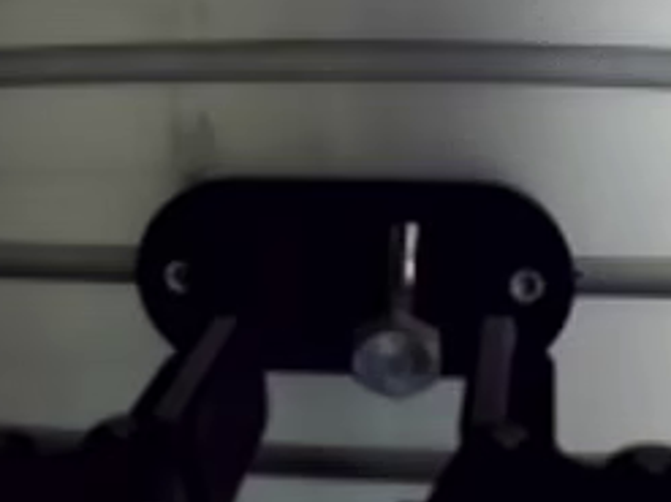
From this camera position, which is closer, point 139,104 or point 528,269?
point 528,269

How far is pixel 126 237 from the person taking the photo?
0.259m

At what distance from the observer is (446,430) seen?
10.03 inches

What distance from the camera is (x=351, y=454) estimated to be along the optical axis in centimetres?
26.6

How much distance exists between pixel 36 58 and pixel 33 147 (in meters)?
0.023

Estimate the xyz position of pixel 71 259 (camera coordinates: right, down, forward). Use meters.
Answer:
(-0.070, 0.002, 0.269)

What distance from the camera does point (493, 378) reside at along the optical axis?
0.153 m

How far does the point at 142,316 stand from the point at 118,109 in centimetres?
5.2

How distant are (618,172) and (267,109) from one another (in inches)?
3.30

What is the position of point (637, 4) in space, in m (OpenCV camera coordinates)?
(0.068, -0.057, 0.226)

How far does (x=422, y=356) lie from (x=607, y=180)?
70 millimetres

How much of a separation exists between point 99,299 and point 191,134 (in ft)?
0.163

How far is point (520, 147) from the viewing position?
9.38 inches

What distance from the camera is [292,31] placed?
242mm

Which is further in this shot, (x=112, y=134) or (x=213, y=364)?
(x=112, y=134)

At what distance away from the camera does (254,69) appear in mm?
250

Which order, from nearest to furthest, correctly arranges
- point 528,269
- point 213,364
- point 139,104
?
point 213,364 < point 528,269 < point 139,104

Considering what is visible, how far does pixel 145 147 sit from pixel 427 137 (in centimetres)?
7.0

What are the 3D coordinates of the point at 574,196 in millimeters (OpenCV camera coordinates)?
(55, -13, 238)

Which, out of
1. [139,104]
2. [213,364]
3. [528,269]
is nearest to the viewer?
[213,364]

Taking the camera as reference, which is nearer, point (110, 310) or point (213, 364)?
point (213, 364)

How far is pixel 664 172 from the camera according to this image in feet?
0.765

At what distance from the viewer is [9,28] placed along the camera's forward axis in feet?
0.835
